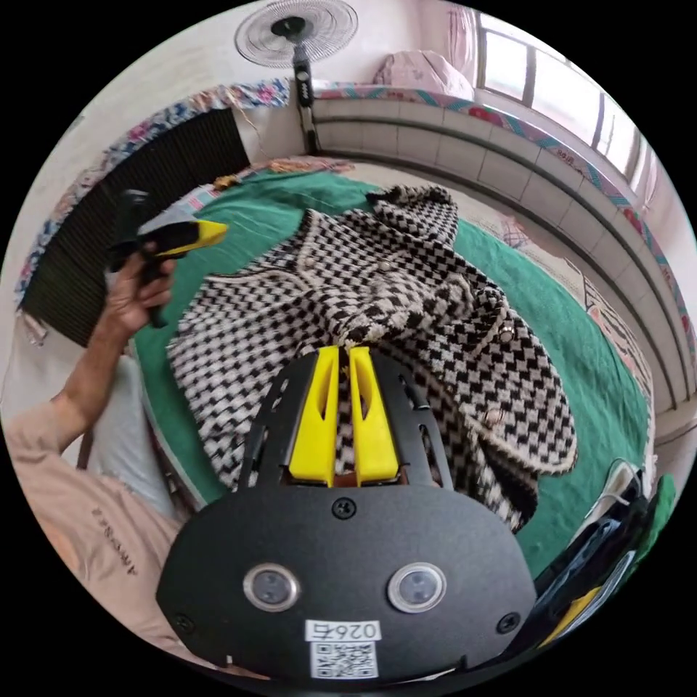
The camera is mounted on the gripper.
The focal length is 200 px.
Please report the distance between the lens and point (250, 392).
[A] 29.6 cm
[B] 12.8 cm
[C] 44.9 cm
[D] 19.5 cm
A

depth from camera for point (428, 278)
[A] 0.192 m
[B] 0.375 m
B

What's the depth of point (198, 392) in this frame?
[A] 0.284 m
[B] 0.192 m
A

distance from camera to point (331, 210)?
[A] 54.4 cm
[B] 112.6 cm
A

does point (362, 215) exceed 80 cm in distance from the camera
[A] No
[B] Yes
A

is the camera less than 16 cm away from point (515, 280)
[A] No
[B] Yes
A

